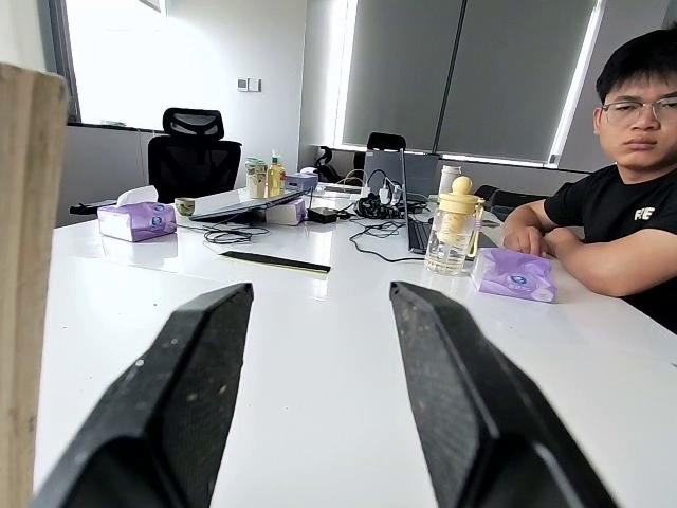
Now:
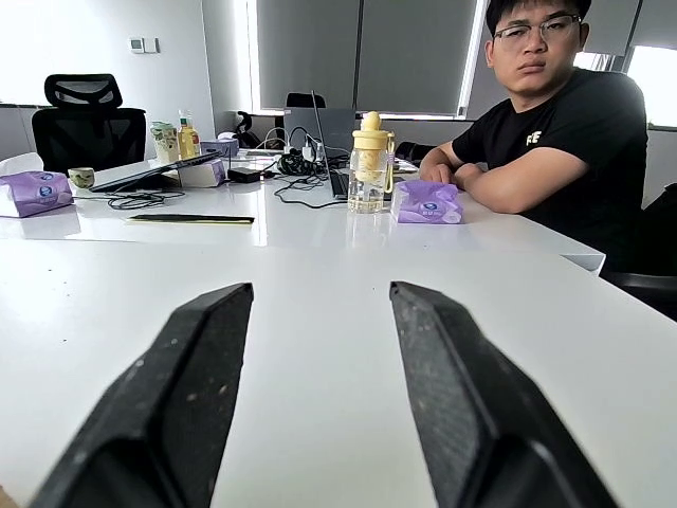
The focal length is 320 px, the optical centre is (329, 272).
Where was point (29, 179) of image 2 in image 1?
[145, 209]
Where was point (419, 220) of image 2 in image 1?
[504, 293]
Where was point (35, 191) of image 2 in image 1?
[148, 220]
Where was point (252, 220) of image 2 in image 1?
[328, 270]
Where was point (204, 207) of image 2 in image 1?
[285, 248]
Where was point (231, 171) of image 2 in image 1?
[310, 211]
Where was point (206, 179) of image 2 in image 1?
[289, 218]
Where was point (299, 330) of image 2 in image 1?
[373, 420]
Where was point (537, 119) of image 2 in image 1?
[650, 193]
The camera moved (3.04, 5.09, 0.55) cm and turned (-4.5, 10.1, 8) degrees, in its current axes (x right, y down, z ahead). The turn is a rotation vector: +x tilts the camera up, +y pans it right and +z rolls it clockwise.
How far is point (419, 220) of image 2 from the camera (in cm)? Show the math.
In image 1: (504, 293)
Lens distortion: small
Without the rotation = (504, 293) rotated by (4.5, -10.1, -8) degrees = (436, 248)
Disparity in y = 248 - 220 = 28 px
Pixels from centre = 248 - 272 = -24 px
Depth = (focal length * move down - pixels from centre * move ahead) / disparity = (320 * 5.09 - (-24) * 0.55) / 28 = (1628.8 - (-13.2)) / 28 = 1642 / 28 = 58.6 cm
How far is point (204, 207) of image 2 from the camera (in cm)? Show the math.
In image 1: (285, 248)
Lens distortion: small
Without the rotation = (285, 248) rotated by (4.5, -10.1, -8) degrees = (220, 232)
Disparity in y = 232 - 207 = 25 px
Pixels from centre = 232 - 272 = -40 px
Depth = (focal length * move down - pixels from centre * move ahead) / disparity = (320 * 5.09 - (-40) * 0.55) / 25 = (1628.8 - (-22)) / 25 = 1650.8 / 25 = 66.0 cm
